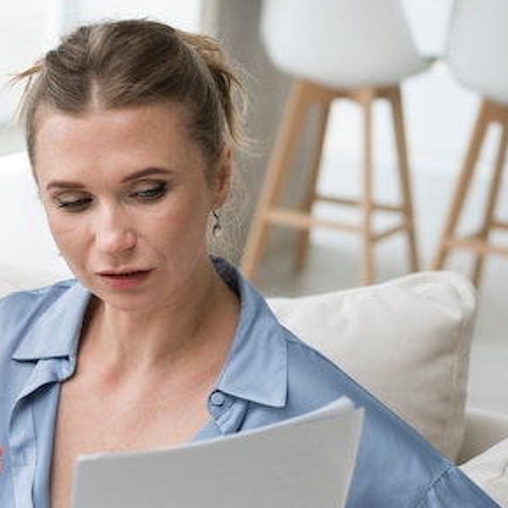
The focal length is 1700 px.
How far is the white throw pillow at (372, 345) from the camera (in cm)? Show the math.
Edge pixels: (268, 301), (457, 456)
Real span ≈ 25.7 cm
Span in pixels = sqrt((457 - 268)^2 + (456 - 301)^2) = 244 px
Depth = focal length * real span / span in pixels = 1700 * 25.7 / 244 = 179.1 cm
